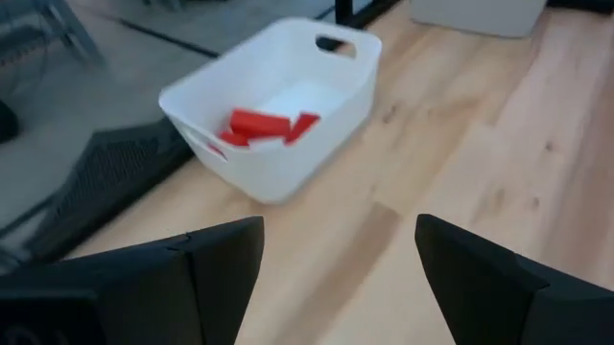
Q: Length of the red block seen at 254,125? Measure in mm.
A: approx. 65mm
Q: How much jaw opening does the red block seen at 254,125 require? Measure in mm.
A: approx. 28mm
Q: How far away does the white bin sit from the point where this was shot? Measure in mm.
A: approx. 393mm
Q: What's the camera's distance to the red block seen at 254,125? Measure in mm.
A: approx. 337mm
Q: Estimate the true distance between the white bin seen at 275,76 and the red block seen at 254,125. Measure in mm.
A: approx. 92mm
